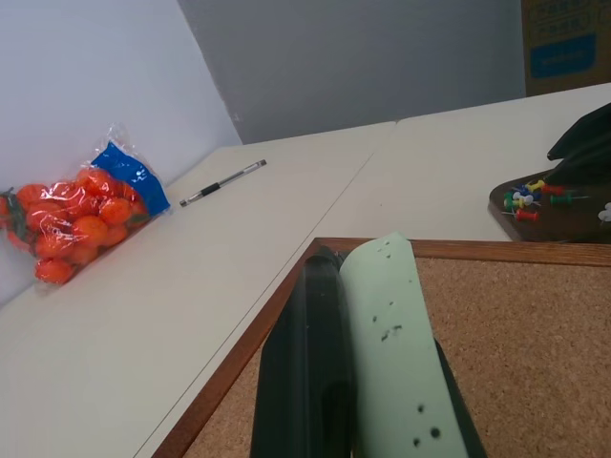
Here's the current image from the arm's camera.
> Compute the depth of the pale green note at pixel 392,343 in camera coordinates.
0.065 m
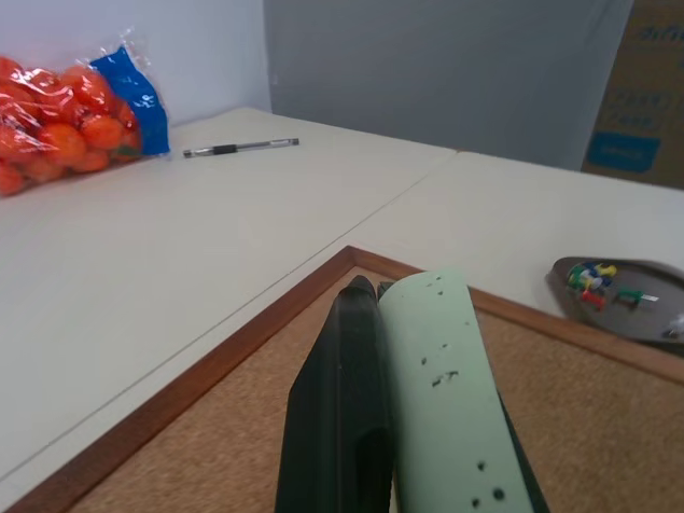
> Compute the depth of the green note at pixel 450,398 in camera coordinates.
0.064 m
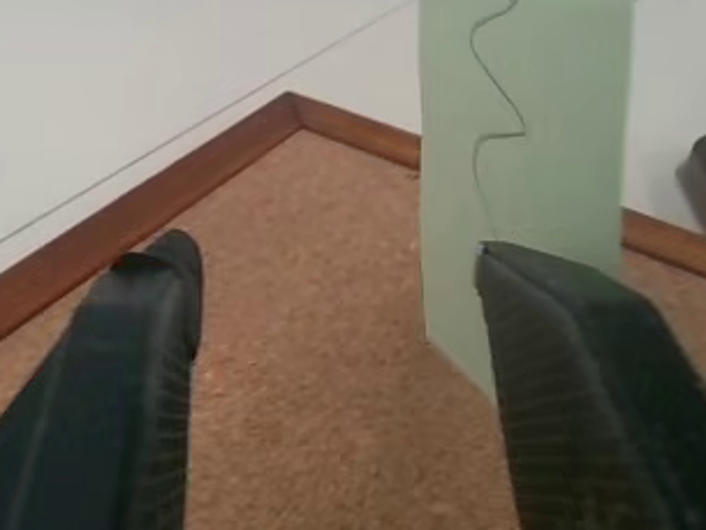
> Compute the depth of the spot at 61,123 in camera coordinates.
0.325 m
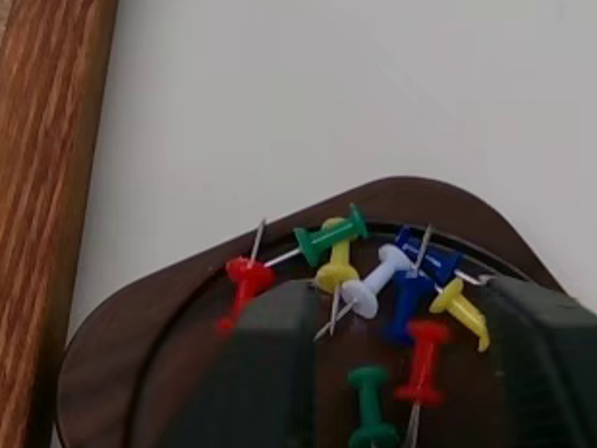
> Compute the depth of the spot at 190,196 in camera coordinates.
0.156 m
